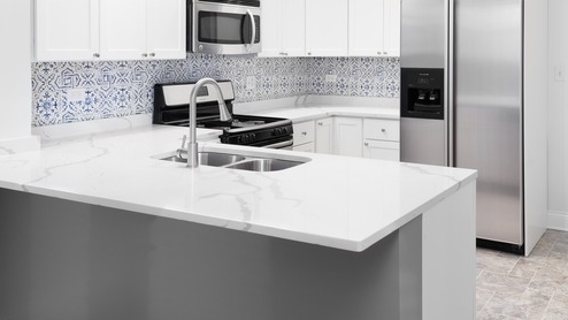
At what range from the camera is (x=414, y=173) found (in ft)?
8.15

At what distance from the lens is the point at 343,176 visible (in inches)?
97.0

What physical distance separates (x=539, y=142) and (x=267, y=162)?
2.55 meters

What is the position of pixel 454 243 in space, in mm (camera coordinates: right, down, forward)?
(633, 310, 2356)

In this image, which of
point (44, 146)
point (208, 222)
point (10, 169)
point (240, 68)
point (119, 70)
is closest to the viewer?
point (208, 222)

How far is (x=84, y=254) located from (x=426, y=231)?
144 cm

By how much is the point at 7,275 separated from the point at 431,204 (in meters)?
2.05

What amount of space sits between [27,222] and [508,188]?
2.96 meters

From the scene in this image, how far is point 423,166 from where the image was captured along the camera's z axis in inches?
103

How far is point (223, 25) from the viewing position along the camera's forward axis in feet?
14.2

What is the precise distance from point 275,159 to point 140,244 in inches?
28.8

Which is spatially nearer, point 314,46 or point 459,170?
point 459,170

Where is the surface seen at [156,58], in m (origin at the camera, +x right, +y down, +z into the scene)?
(-0.76, -0.62, 3.97)

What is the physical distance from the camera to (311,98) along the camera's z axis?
5.90m

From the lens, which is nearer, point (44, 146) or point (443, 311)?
point (443, 311)

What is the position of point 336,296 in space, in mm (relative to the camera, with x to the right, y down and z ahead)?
(171, 439, 2091)

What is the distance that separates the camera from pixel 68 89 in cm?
384

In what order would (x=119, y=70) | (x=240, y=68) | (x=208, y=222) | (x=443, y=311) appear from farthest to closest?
(x=240, y=68) > (x=119, y=70) > (x=443, y=311) > (x=208, y=222)

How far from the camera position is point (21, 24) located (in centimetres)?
309

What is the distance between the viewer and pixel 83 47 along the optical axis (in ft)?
11.5

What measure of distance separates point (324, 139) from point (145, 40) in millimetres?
1793

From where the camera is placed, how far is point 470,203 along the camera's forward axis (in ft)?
8.10

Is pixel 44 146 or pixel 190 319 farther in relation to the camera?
pixel 44 146
